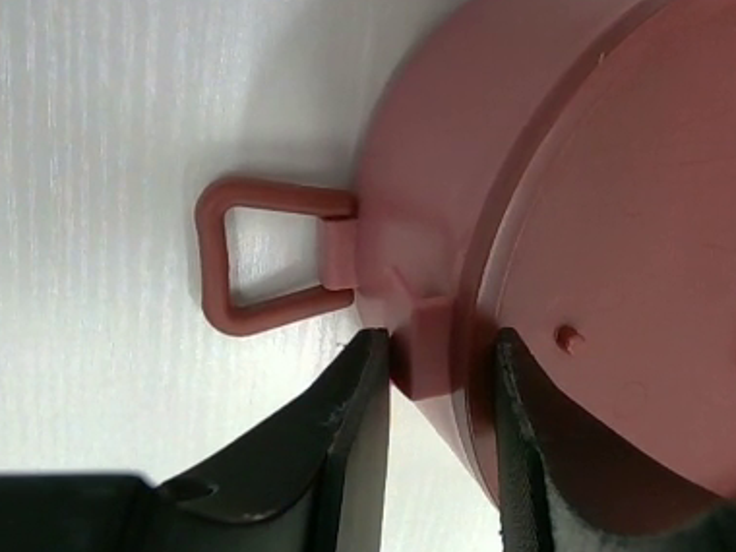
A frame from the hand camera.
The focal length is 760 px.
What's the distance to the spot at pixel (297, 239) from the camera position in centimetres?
18.8

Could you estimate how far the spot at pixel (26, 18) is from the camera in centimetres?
15.2

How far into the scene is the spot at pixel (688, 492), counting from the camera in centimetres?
7.1

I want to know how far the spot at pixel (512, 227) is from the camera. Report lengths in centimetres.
12.7

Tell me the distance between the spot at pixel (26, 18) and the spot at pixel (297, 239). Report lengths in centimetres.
7.4

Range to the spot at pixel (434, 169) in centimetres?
14.8

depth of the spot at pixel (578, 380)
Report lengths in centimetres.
15.6

